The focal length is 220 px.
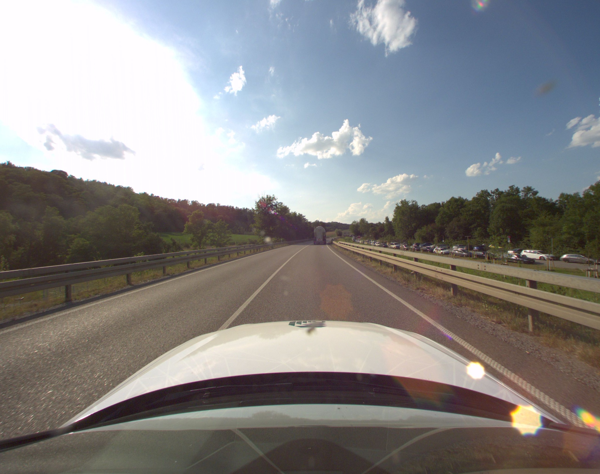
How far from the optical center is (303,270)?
1005 centimetres

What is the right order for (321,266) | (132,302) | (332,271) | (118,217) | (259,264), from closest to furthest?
1. (132,302)
2. (332,271)
3. (321,266)
4. (259,264)
5. (118,217)

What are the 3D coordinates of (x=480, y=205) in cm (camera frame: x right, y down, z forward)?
(5762, -957, 7318)

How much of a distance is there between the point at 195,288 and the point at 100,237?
91.3m

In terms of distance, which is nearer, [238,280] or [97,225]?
[238,280]

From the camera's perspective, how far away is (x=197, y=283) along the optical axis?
7.44 m

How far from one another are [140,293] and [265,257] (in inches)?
431

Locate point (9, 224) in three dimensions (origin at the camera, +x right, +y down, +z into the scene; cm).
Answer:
(-9988, -377, 7616)

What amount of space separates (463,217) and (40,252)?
143589mm

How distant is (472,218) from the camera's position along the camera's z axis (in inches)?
2939

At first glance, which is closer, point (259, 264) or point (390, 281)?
point (390, 281)

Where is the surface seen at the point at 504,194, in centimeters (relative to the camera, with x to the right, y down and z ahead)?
(6432, -1298, 7212)

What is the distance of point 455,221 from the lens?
256ft

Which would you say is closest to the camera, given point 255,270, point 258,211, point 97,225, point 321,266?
point 255,270

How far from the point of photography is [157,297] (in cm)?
571

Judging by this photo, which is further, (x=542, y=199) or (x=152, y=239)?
(x=152, y=239)

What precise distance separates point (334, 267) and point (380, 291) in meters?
4.99

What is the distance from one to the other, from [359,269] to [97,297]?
8.90 m

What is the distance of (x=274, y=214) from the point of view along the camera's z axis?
2223 inches

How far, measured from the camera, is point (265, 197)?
57.7m

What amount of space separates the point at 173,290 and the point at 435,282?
794 cm

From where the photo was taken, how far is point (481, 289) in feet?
14.2

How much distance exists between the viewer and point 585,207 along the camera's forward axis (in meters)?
42.9
